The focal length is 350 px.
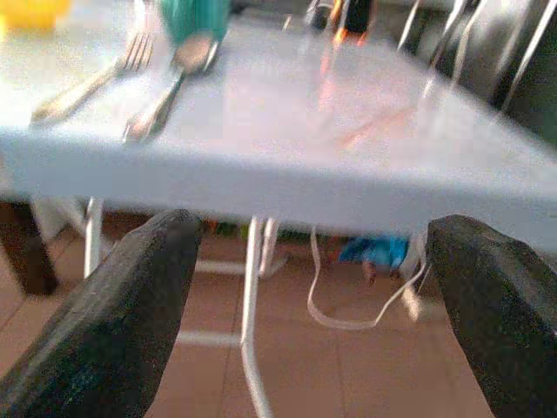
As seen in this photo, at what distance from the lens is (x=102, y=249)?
74.8 centimetres

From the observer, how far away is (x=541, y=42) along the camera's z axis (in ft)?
2.266

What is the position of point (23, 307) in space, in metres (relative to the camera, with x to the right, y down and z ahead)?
(-0.686, 0.279, 0.930)

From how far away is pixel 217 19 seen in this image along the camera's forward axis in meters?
0.387

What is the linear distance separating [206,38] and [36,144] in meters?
0.202

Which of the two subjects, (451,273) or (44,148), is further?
(44,148)

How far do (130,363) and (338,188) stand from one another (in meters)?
0.164

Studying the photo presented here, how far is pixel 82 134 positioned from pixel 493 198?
24.7 cm

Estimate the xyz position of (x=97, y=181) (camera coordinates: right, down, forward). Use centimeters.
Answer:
(-10.4, -1.2, 19.9)

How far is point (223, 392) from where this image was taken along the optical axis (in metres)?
0.801

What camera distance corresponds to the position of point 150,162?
0.641 feet

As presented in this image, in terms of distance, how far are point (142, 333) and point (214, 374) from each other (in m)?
0.868

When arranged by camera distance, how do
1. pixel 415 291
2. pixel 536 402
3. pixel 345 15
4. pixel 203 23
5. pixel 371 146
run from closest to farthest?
pixel 536 402, pixel 371 146, pixel 203 23, pixel 345 15, pixel 415 291

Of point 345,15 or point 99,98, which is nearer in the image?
point 99,98

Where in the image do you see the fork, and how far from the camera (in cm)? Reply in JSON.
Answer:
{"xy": [88, 83], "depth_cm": 26.7}

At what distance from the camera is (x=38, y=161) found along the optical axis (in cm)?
19.3

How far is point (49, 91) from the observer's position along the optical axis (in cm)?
24.2

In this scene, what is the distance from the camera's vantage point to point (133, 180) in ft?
0.656
